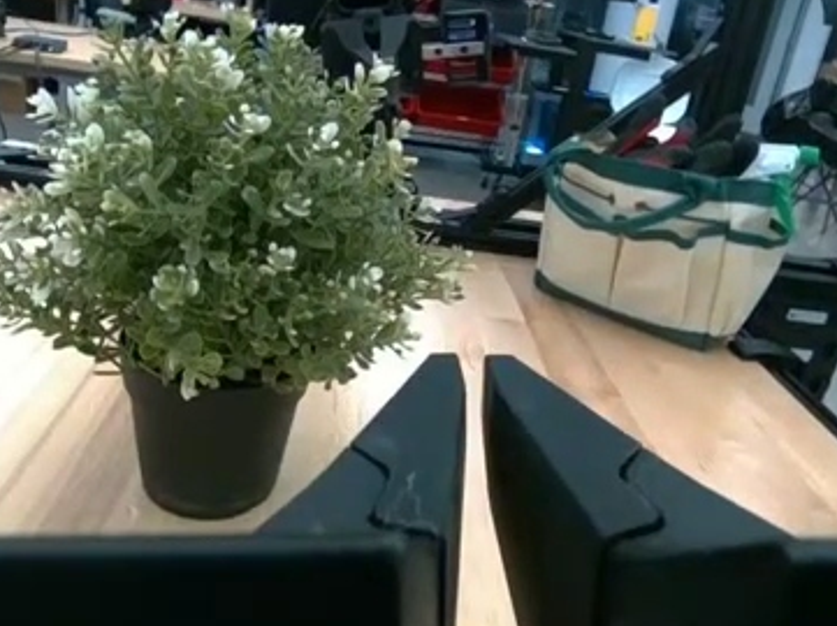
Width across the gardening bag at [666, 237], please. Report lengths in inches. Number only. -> 7.5
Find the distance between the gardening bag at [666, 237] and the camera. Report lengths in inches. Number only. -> 23.1
